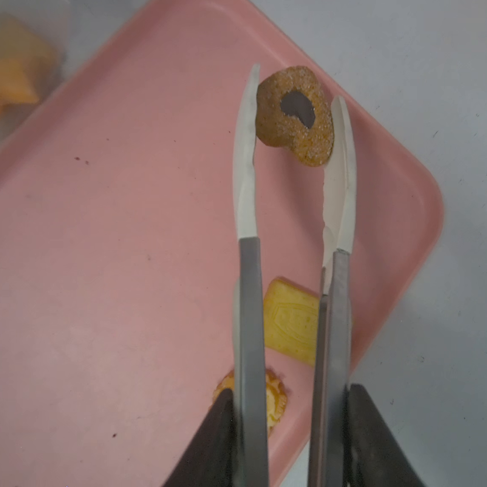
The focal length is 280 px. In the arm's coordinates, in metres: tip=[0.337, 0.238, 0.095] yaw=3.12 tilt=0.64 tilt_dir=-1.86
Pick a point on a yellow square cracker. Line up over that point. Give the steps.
Yellow square cracker: pixel (291, 321)
Where the gripper would land: (284, 407)
Error right in the image ~ 0.019 m
Error up in the image ~ 0.019 m
Image right, in the arm's axes = (cos(yaw), sin(yaw)) = (cos(3.12), sin(3.12)) = (-1.000, 0.022)
Image up, in the arm's axes = (-sin(yaw), cos(yaw)) = (-0.022, -1.000)
Move = error right * image right + error up * image up = 0.019 * (-1.000, 0.022) + 0.019 * (-0.022, -1.000) = (-0.019, -0.019) m
New position = tip + move = (0.337, 0.238) + (-0.019, -0.019) = (0.318, 0.219) m
Length of the move = sqrt((-0.019)**2 + (-0.019)**2) = 0.027 m
Lined up already (within 0.02 m)? 0.027 >= 0.02, so no
